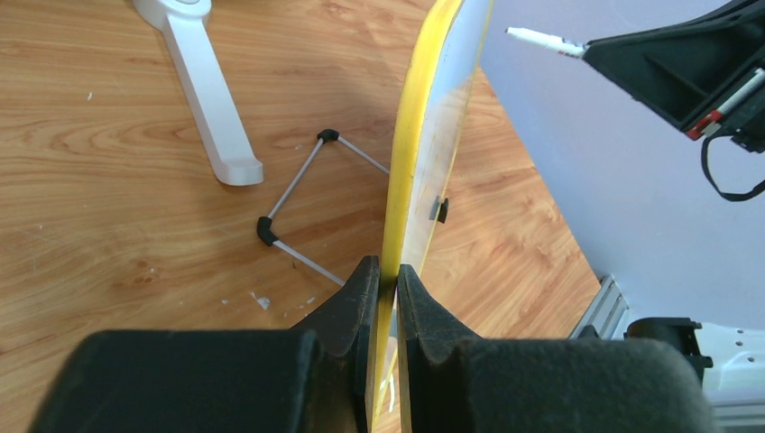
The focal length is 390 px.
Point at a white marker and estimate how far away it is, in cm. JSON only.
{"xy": [569, 49], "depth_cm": 26.5}
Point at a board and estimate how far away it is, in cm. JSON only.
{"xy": [412, 169], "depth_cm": 10.1}
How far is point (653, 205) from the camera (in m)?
0.699
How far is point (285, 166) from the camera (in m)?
0.361
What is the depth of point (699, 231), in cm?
66.5
